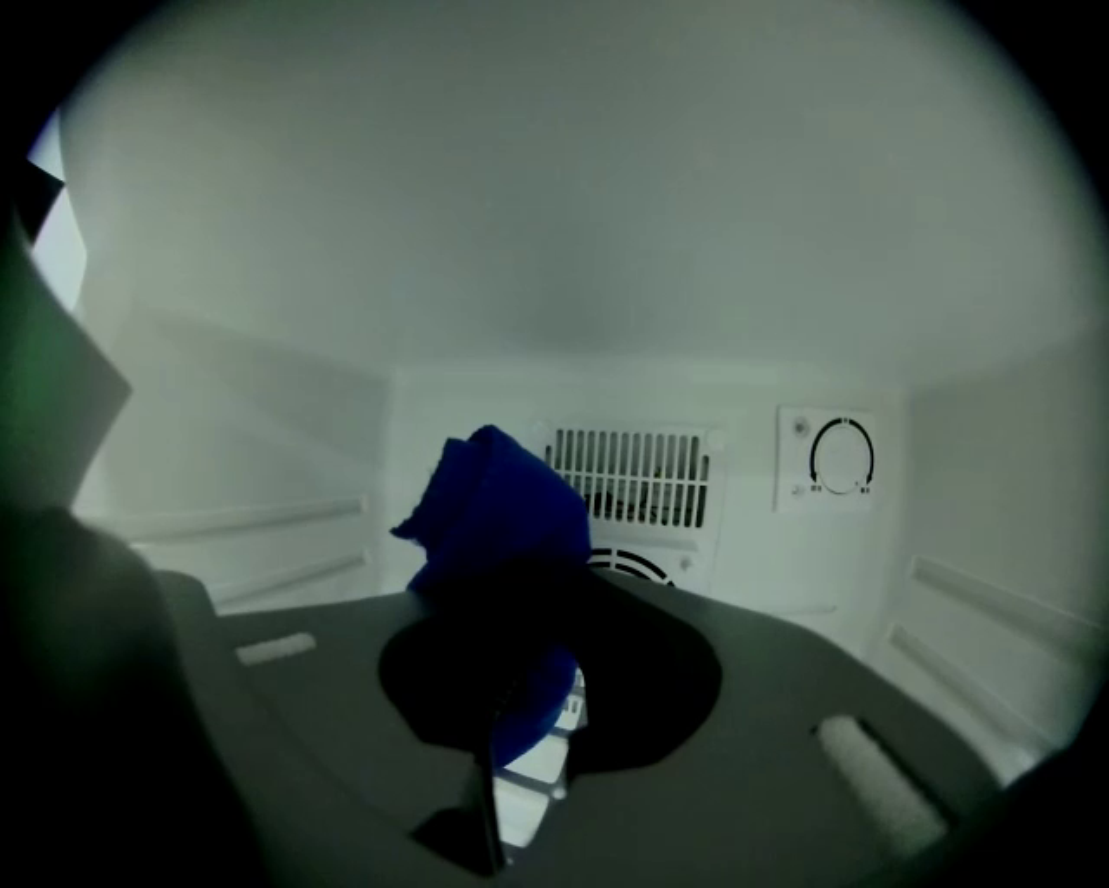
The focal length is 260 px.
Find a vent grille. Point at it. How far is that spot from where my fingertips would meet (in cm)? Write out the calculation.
Where the fingertips would meet: at (543, 561), depth ≈ 10.7 cm
Vent grille: at (629, 476), depth ≈ 13.0 cm
Ahead = object depth - fingertip depth = 13.0 - 10.7 = 2.3 cm
Right of the fingertips ≈ 4.3 cm
Down from the fingertips ≈ -3.4 cm
Distance = √(ahead² + right² + down²) = √(2.3² + 4.3² + (-3.4)²) = 5.9 cm
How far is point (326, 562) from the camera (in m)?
0.131
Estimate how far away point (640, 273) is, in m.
0.067
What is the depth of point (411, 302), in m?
0.086
